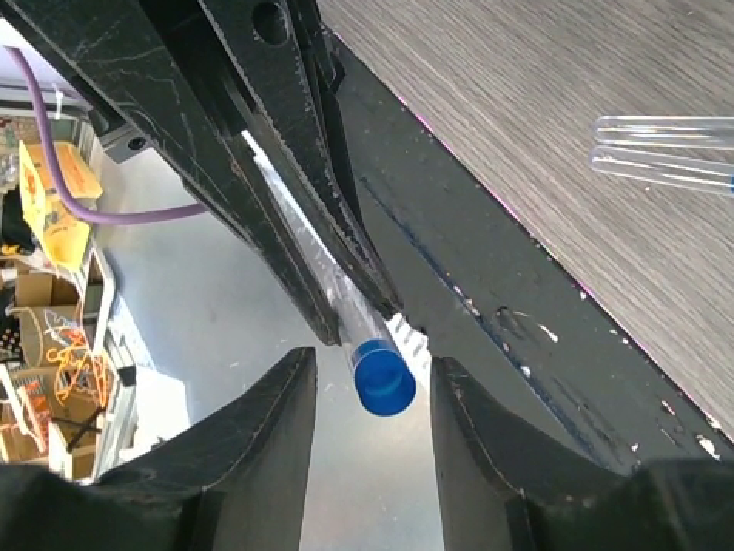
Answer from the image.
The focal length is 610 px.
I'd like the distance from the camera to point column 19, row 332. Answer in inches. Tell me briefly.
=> From the lens, point column 19, row 332 is about 155.6 inches away.
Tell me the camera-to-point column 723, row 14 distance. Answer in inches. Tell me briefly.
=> The range from the camera to point column 723, row 14 is 9.7 inches.
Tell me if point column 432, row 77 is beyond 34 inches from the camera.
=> no
